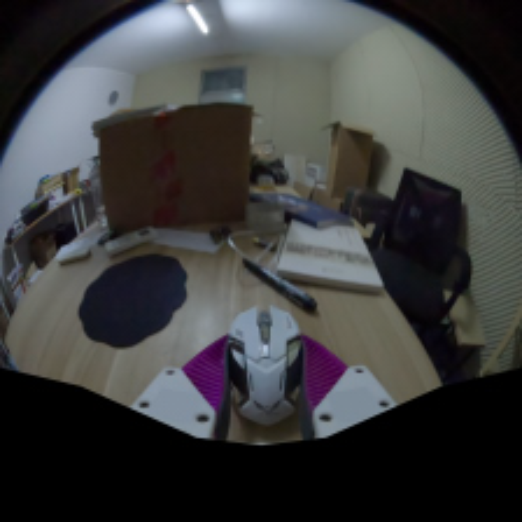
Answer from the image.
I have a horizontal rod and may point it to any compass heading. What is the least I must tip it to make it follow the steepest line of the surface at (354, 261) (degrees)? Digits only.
1
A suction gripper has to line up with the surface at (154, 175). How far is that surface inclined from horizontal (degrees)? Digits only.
89
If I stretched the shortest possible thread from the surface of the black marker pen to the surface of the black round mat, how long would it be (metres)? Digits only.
0.10
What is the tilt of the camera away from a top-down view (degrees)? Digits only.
58
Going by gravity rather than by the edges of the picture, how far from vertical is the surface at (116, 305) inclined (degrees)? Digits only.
90
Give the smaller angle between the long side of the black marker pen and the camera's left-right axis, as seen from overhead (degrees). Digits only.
49
